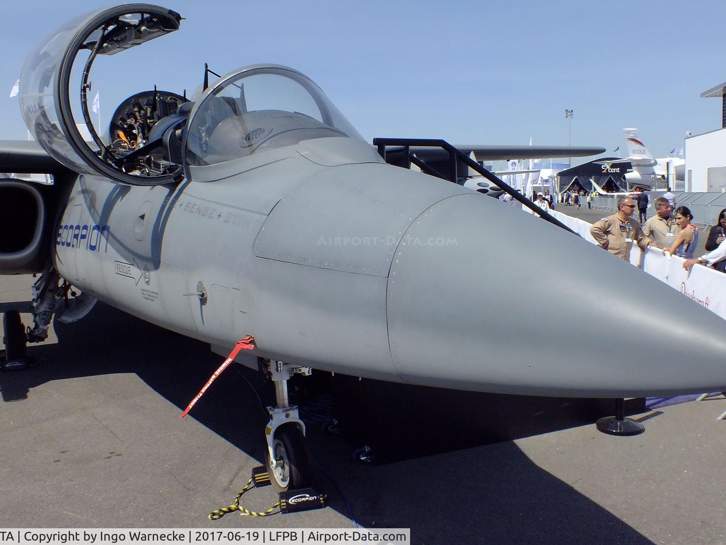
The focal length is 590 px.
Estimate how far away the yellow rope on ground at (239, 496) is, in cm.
319.5
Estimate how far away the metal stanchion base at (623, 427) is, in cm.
432.0
